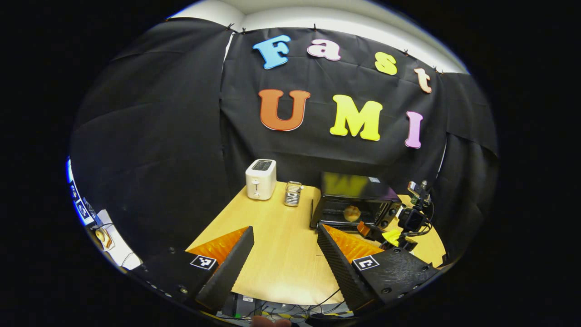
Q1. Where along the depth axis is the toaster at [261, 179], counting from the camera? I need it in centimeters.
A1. 60.8 cm

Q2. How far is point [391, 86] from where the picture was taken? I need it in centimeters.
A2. 64.9 cm

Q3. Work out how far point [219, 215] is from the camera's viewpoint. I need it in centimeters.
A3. 51.1 cm

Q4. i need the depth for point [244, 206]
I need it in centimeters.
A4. 60.2 cm

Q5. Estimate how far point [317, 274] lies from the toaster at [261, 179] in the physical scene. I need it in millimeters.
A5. 470 mm

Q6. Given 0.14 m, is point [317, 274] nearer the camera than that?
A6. No

